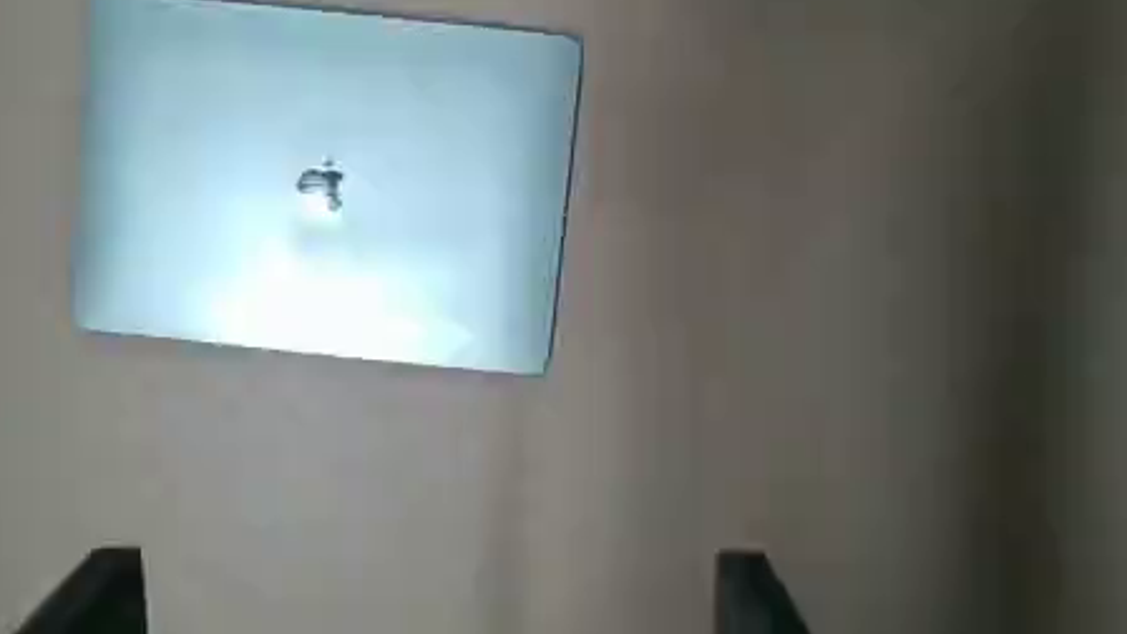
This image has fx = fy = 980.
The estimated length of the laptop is 12 inches.
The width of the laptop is 8 inches.
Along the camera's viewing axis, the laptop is 24 inches out.
